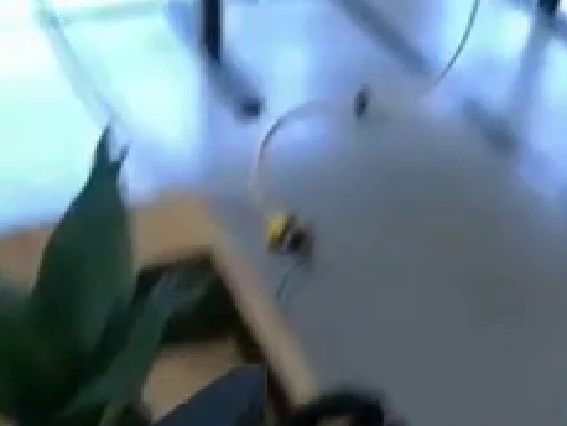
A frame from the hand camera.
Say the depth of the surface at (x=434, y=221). about 211.6 centimetres
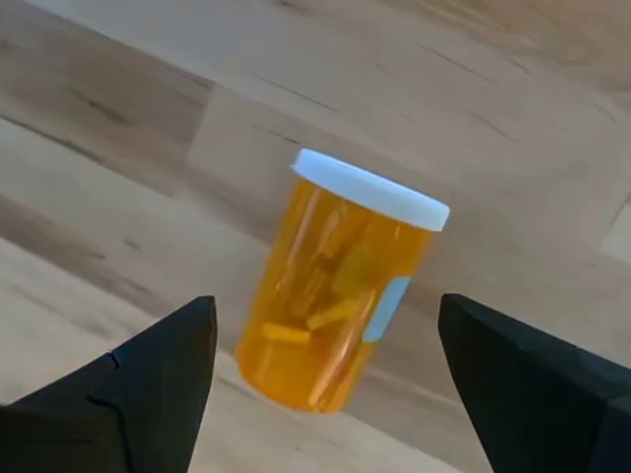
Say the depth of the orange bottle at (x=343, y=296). about 12.1 centimetres
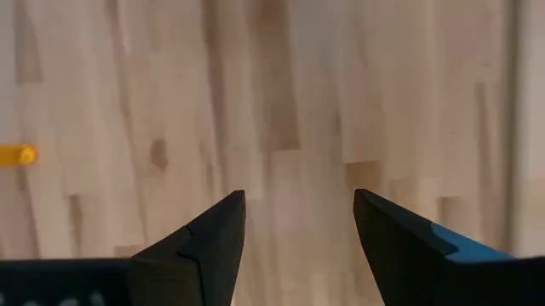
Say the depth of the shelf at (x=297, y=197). about 28.9 centimetres
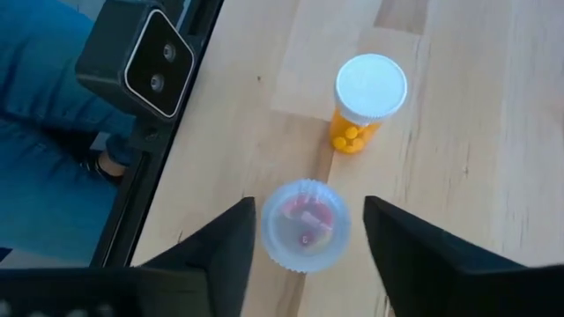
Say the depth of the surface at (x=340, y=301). about 14.4 centimetres
